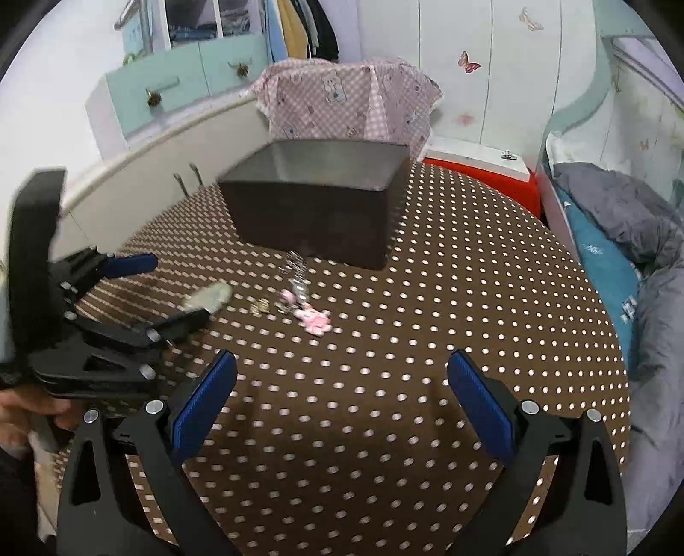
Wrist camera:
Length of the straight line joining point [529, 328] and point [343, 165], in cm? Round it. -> roughly 18 centimeters
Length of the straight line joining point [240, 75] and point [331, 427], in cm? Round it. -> roughly 118 centimeters
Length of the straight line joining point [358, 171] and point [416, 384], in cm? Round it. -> roughly 14 centimeters
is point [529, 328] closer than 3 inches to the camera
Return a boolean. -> false
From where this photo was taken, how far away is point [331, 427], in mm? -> roughly 123 millimeters
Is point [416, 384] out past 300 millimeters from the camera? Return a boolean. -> false
